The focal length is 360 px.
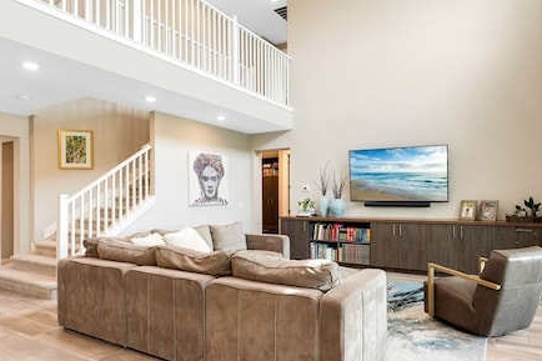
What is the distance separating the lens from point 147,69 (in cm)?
443

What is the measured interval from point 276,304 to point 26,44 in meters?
3.15

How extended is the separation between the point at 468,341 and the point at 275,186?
292 inches

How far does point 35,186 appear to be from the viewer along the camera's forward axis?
659cm

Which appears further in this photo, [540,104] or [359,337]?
[540,104]

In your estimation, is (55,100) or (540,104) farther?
(55,100)

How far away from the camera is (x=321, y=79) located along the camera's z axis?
6.65 metres

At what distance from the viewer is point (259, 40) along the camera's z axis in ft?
20.8

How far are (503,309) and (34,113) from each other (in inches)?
287

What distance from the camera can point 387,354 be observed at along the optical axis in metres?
2.59

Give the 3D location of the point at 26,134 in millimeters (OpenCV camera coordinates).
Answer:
(-4049, -756, 6677)

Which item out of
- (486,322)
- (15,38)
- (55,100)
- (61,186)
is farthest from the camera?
(61,186)

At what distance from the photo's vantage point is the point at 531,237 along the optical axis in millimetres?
4176

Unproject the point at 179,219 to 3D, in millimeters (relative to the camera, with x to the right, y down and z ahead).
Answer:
(-1482, 660, 6192)

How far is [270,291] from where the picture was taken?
2.16 meters

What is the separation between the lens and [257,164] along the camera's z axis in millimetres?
7764

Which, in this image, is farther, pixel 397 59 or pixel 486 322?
pixel 397 59

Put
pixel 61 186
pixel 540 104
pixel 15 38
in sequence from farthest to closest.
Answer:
pixel 61 186, pixel 540 104, pixel 15 38

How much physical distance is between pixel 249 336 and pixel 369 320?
0.77m

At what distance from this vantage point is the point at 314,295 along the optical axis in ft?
6.64

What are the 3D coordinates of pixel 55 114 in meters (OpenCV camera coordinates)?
(-3.67, -1.13, 6.81)

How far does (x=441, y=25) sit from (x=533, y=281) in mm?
4325

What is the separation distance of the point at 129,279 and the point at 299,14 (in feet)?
19.6
